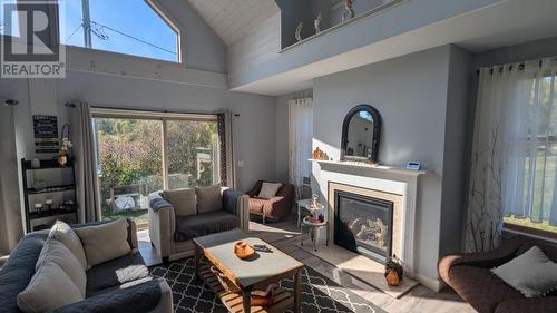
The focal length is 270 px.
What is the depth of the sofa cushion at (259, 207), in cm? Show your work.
Edge pixels: (248, 201), (268, 201)
Real span ≈ 34.0 cm
Apparent span = 268 - 248 = 20 px
Distance from the camera = focal length × real span / apparent span = 270 × 34.0 / 20 = 459.0 cm
